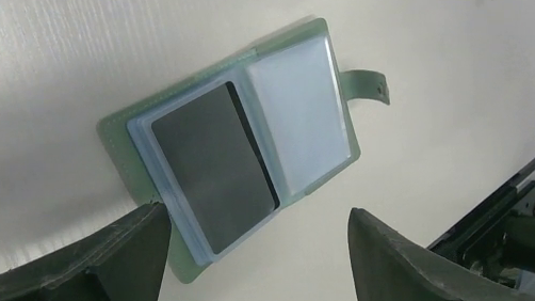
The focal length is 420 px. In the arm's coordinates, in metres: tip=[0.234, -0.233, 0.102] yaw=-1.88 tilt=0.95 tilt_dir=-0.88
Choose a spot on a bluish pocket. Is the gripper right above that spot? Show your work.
Bluish pocket: at (297, 115)
Spot straight below the gripper: (161, 179)
Gap right in the picture ≈ 0.091 m
Gap up in the picture ≈ 0.033 m
Picture right, in the arm's axes = (cos(yaw), sin(yaw)) = (cos(-1.88), sin(-1.88)) = (-0.304, -0.953)
Picture up, in the arm's axes = (-sin(yaw), cos(yaw)) = (0.953, -0.304)
Move = gap right × picture right + gap up × picture up = 0.091 × (-0.304, -0.953) + 0.033 × (0.953, -0.304) = (0.004, -0.097) m
New position = tip + move = (0.234, -0.233) + (0.004, -0.097) = (0.238, -0.330) m
Length of the move = √(0.004² + (-0.097)²) = 0.097 m
Lined up (within 0.02 m)? 0.097 ≥ 0.02, so no
